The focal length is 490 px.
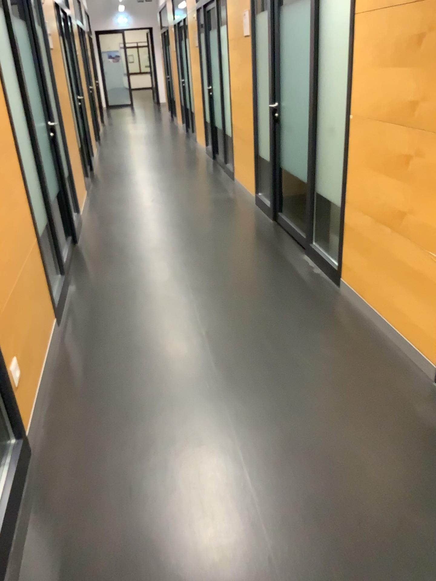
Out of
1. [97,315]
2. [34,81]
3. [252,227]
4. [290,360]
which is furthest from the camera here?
[252,227]

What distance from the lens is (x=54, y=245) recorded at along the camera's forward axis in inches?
130

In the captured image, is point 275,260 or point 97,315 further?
point 275,260

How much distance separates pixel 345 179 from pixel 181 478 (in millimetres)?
1933

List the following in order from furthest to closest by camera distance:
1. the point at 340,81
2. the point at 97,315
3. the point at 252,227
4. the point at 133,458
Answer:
1. the point at 252,227
2. the point at 97,315
3. the point at 340,81
4. the point at 133,458

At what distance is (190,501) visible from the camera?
172cm

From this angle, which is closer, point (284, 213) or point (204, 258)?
point (204, 258)

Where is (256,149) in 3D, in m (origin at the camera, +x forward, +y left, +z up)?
(4.98, -0.40, 1.37)

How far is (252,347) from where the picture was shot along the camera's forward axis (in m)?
2.61

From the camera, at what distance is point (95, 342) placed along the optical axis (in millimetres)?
2760

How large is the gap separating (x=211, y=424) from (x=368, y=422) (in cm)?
65

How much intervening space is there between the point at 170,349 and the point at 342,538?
1.35 metres

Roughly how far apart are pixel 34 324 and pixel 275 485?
120 cm

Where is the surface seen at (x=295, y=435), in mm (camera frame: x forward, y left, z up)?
(1979, -318, -616)

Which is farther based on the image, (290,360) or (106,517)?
(290,360)

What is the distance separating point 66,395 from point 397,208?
1828 millimetres

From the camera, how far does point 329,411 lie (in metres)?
2.11

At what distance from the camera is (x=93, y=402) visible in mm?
2266

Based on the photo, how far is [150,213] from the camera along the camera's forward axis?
4.98 m

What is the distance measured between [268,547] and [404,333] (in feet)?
4.39

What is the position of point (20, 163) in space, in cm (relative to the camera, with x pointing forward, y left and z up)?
(235, 95, 58)

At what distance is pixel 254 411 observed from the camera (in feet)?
7.01

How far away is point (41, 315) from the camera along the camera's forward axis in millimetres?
2199
